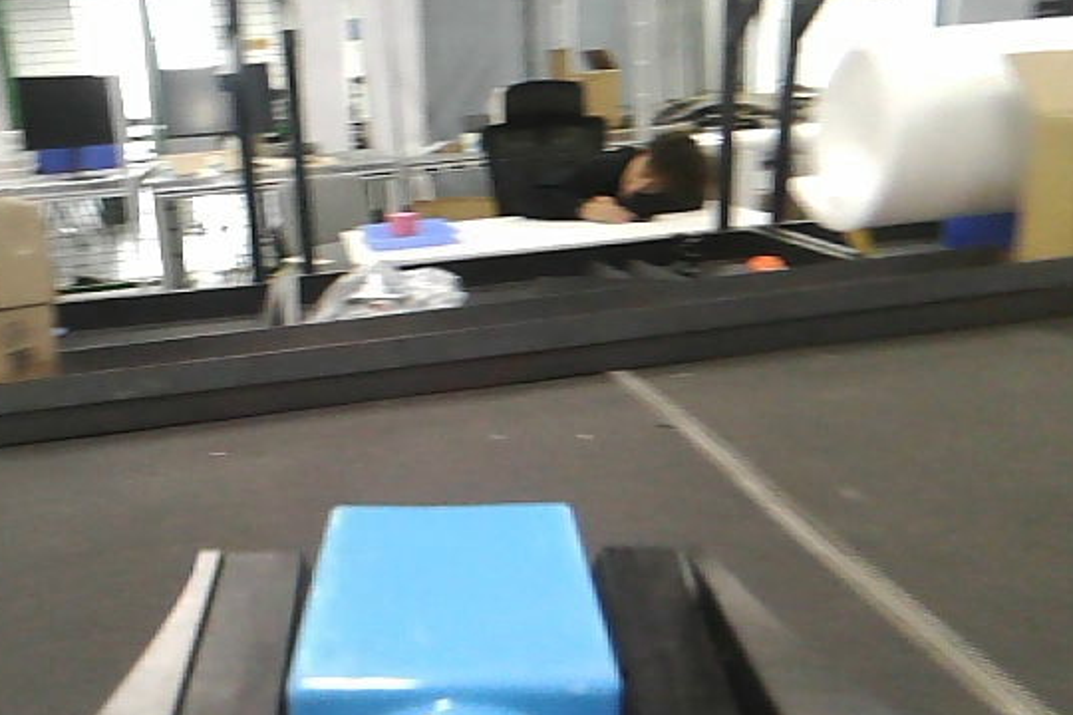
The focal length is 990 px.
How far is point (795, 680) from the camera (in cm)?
8.7
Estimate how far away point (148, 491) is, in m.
0.97
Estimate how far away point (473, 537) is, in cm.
10.4
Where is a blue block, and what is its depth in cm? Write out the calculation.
Location: (454, 680)
Opposite edges: (289, 684), (618, 684)
Span in the image = 618 - 289 = 329 px
Actual span ~ 2.7 cm
Depth = focal length * actual span / span in the image = 990 * 2.7 / 329 = 8.1 cm
